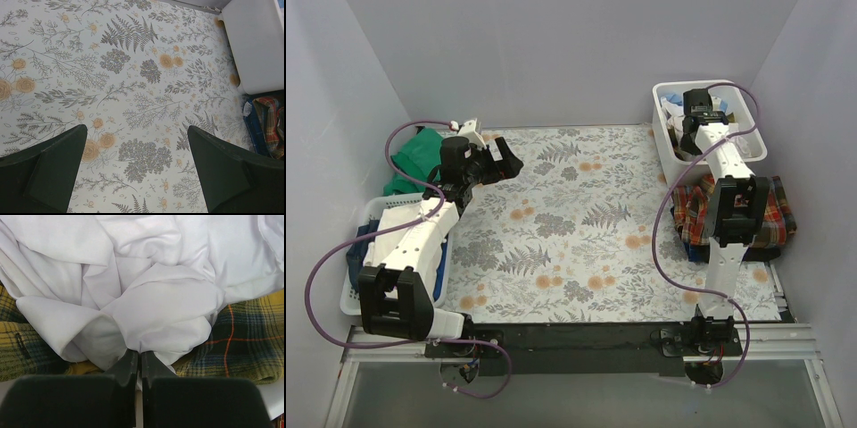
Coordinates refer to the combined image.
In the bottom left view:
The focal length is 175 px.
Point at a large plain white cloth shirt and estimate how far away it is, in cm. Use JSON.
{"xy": [155, 303], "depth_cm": 12.7}
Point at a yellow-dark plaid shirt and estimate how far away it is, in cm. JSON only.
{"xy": [239, 343], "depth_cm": 15.8}
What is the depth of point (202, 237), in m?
0.144
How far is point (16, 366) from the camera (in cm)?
10.0
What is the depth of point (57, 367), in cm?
12.3
